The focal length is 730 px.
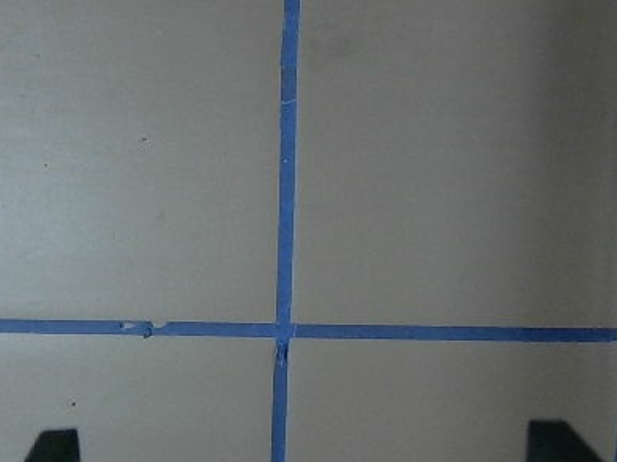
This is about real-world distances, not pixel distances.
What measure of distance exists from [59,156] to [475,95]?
27.3cm

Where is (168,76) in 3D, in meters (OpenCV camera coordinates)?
(-0.090, -0.099, 0.459)

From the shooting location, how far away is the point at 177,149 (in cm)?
47.1

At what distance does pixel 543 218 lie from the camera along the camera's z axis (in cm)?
49.9

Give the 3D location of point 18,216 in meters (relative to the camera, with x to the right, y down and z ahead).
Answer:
(-0.193, -0.009, 0.475)

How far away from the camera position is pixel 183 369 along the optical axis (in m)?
0.509

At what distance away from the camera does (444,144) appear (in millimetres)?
482

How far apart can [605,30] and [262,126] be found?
0.733 ft

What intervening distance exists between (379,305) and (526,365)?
0.360 feet

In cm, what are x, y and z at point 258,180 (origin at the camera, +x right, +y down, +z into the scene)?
(-3.3, -3.3, 48.0)

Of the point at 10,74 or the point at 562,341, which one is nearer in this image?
the point at 10,74

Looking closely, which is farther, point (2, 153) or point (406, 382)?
point (406, 382)

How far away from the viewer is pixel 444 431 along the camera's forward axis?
0.532m

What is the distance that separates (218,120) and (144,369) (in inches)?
7.10

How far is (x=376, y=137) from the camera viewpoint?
0.478m

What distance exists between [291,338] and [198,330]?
0.064 meters

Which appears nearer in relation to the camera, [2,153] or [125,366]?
[2,153]

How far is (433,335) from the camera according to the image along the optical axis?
0.515m

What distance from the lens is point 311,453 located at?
0.531 meters

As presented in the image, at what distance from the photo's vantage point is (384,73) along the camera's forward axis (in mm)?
468

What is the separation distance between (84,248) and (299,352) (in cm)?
16.2
